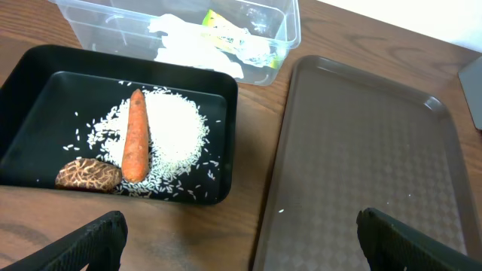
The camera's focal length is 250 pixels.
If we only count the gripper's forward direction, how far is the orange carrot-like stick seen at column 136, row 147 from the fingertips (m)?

approx. 0.177 m

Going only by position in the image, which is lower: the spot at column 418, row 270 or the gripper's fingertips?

the spot at column 418, row 270

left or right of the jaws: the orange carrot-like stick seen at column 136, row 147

left

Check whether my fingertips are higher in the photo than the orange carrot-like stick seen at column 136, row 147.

no

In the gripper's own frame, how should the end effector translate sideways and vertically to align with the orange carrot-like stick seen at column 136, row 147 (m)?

0.123 m left, then 0.065 m down

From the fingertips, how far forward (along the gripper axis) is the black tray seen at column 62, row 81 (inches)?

approx. 10.4 in

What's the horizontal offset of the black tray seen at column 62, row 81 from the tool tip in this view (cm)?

25.0 cm left

